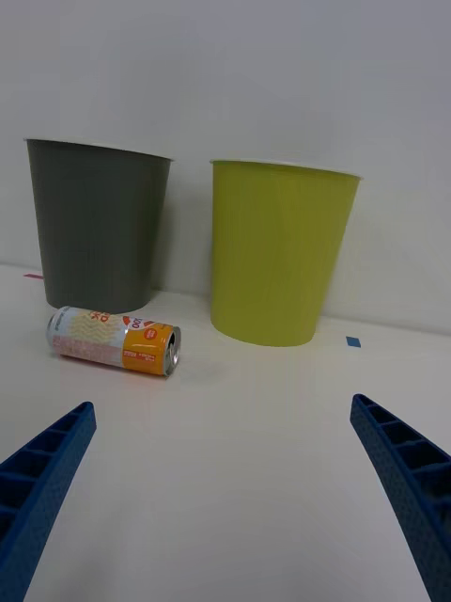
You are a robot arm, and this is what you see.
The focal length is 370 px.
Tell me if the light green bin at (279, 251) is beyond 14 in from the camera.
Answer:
yes
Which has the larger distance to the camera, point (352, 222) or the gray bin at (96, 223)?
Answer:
point (352, 222)
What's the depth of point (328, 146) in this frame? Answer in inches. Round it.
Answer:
23 in
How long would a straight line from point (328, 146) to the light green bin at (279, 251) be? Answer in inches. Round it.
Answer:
9 in
